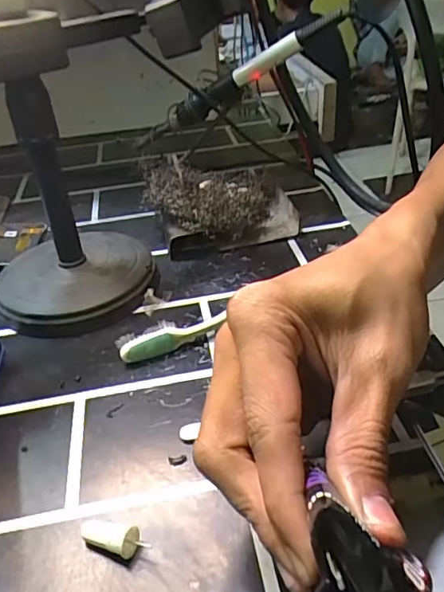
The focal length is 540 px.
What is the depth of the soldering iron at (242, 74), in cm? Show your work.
Opposite edges: (135, 144), (346, 16)
True size across the view ≈ 19.0 cm
Apparent size = √((346 − 135)² + (144 − 16)²) = 247 px
Distance = focal length × true size / apparent size = 540 × 19.0 / 247 = 41.5 cm
